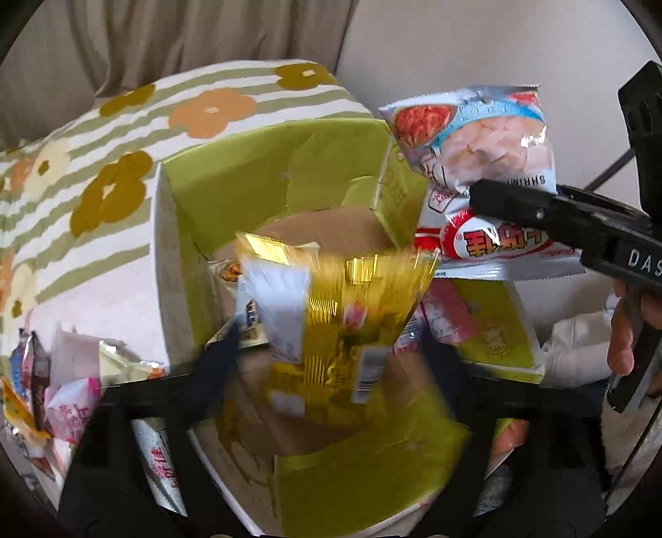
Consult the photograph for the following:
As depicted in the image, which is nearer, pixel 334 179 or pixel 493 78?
pixel 334 179

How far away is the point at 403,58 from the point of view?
72.5 cm

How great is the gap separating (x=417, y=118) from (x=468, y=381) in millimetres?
140

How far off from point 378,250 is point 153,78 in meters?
1.308

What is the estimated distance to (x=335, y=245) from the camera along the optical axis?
0.993 ft

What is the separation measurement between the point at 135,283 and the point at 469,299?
1.219ft

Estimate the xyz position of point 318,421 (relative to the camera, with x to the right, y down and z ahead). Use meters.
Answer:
(-0.012, 0.158, 0.203)

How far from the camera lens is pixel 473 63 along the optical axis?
505 millimetres

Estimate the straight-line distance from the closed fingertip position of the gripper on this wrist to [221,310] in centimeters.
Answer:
15.6

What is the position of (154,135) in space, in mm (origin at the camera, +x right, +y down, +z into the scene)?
(-541, -364, 579)

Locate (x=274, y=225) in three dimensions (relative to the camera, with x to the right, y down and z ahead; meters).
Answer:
(-0.069, -0.035, 0.299)

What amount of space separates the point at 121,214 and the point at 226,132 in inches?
14.72

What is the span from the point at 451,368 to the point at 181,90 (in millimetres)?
1072

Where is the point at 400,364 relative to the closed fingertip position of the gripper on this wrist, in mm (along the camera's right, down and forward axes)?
(73, 82, 114)

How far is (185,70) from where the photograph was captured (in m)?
0.823

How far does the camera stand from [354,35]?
87.3cm

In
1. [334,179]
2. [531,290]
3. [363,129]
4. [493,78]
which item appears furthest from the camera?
[531,290]

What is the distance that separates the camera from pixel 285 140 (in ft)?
0.744

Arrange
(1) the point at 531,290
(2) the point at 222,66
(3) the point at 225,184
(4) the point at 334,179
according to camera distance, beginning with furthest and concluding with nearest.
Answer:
(2) the point at 222,66 → (1) the point at 531,290 → (4) the point at 334,179 → (3) the point at 225,184

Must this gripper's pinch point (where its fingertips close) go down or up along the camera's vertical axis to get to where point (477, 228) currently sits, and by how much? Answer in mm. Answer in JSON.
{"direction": "up", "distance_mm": 47}

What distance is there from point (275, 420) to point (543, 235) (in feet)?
0.826

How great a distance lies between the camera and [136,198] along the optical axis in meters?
0.484

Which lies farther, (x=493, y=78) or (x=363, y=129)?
(x=493, y=78)

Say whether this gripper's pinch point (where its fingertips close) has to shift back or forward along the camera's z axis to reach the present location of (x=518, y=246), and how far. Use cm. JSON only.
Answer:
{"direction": "back", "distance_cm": 3.2}

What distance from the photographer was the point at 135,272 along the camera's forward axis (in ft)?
0.811

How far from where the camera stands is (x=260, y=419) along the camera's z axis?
19.7cm

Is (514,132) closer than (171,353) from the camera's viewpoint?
Yes
